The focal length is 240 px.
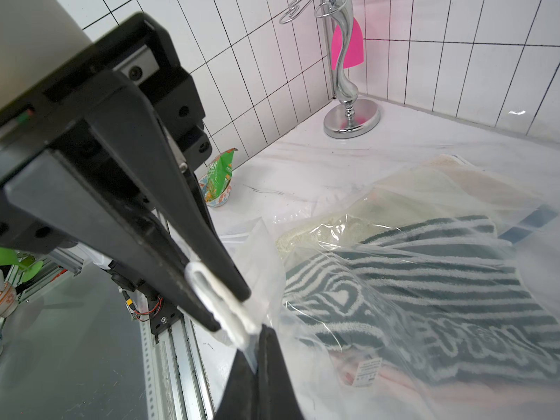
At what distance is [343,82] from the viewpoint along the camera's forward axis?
630 mm

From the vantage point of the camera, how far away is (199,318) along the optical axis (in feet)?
0.293

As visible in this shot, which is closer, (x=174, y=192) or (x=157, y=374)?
(x=174, y=192)

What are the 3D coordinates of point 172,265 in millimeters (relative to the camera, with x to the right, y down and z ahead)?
(-41, 20, 86)

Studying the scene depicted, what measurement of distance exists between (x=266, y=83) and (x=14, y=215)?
0.763m

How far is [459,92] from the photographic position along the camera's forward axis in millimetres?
573

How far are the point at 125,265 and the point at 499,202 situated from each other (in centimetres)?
56.2

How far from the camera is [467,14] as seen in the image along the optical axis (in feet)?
1.597

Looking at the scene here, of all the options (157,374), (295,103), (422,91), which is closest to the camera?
(157,374)

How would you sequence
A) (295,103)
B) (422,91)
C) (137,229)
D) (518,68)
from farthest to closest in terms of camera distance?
(295,103), (422,91), (518,68), (137,229)

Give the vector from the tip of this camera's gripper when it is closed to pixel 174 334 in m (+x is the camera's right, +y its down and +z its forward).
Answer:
(-0.198, 0.176, 0.347)

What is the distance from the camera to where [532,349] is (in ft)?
1.020

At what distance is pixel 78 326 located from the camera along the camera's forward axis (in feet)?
1.707

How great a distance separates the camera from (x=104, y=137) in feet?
0.238

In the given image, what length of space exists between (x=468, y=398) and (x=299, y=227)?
0.335 metres

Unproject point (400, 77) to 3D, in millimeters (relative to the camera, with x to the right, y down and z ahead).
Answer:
(322, -333, 669)

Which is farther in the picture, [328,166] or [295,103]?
[295,103]

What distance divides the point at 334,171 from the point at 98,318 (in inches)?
26.05

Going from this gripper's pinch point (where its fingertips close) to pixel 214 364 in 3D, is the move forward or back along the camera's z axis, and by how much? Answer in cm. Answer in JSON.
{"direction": "forward", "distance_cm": 29.6}

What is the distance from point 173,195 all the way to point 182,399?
0.429 metres

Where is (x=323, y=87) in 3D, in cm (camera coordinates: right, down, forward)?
(15.1, -40.5, 85.4)

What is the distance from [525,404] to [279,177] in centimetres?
54.0

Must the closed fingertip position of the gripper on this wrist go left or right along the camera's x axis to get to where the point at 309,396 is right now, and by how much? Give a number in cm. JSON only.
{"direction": "right", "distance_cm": 4.9}

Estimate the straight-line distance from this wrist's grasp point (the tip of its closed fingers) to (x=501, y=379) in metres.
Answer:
0.361

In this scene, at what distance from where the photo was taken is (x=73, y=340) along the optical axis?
497mm

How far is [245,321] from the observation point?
0.283 feet

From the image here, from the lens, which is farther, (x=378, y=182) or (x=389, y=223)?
(x=378, y=182)
